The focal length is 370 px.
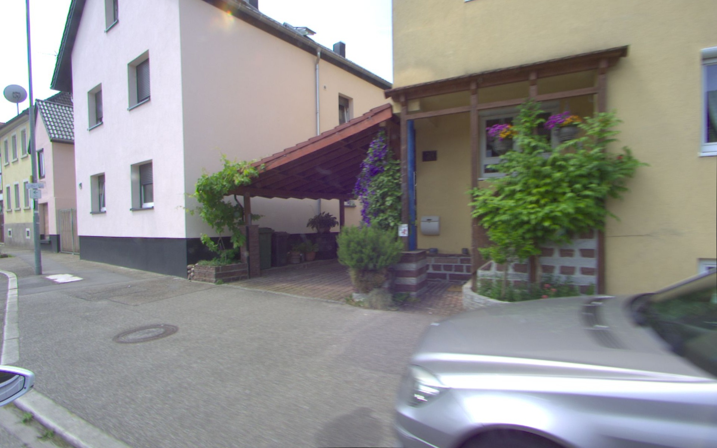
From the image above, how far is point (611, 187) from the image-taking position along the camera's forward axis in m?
5.08

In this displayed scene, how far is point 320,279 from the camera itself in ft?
28.6

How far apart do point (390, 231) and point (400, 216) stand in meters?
0.45

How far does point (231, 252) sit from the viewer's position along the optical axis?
29.3 feet

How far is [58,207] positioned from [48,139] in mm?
3354

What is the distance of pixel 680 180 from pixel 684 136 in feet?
1.83

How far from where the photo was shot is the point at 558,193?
16.8 ft

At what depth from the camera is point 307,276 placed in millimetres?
9103

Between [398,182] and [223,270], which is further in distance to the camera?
[223,270]

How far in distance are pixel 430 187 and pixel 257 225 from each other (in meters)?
5.23

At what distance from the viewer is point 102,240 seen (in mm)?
12530

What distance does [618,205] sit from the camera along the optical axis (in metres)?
5.26

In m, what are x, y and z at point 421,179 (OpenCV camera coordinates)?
(1.35, -1.06, 7.90)

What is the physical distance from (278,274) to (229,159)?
3.22 meters

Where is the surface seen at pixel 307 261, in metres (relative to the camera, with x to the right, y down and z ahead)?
(-1.56, 0.88, 11.13)

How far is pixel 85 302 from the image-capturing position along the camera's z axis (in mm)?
6718

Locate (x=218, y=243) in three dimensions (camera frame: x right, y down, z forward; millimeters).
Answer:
(-3324, 283, 8689)

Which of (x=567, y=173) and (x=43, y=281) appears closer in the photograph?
(x=567, y=173)

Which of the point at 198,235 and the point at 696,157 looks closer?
the point at 696,157

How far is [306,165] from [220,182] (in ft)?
6.48

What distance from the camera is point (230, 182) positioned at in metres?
8.25

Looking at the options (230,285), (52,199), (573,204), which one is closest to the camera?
(573,204)

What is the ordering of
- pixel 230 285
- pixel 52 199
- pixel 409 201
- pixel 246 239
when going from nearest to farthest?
pixel 409 201, pixel 230 285, pixel 246 239, pixel 52 199
